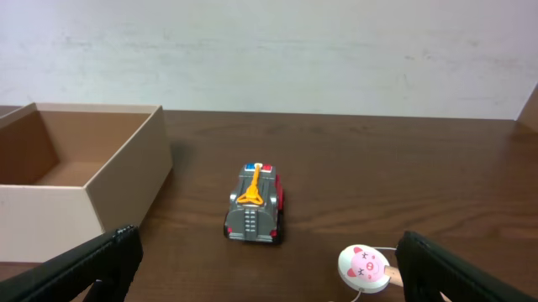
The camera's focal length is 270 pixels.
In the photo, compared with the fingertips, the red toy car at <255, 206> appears higher.
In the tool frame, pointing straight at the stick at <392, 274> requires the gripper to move down.
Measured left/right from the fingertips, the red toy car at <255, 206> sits 0.01m to the left.
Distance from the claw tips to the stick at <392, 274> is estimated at 0.22m.
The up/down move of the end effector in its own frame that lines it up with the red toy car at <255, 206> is 0.10m down.
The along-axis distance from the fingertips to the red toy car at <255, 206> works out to 0.15m.
